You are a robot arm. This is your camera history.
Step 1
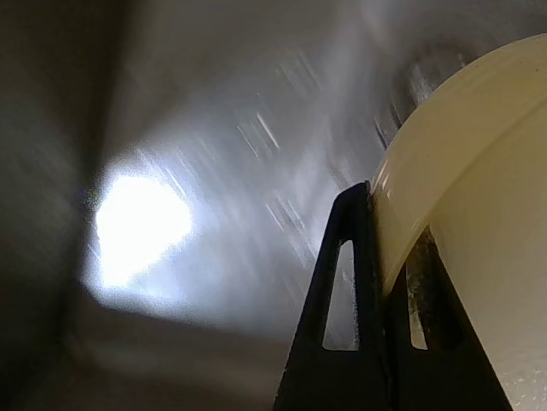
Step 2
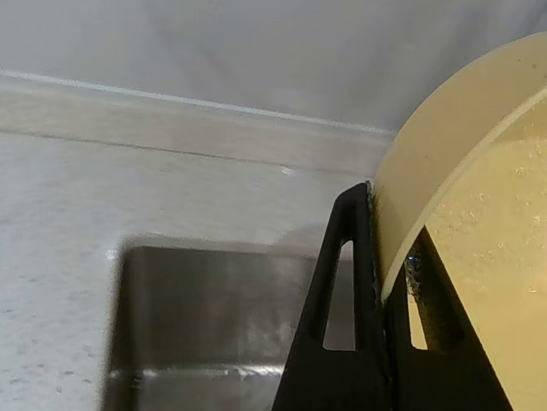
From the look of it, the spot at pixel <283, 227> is 41.4 centimeters from the camera.
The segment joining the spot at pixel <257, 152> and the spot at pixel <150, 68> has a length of 11.3 centimeters.
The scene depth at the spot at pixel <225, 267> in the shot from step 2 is 39.9 centimeters.
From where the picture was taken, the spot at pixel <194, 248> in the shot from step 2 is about 38.1 centimeters away.
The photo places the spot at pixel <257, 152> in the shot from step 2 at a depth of 45.0 centimeters.
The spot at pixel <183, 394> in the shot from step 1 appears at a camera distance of 37.8 centimeters.
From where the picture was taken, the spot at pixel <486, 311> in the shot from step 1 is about 14.7 centimeters away.
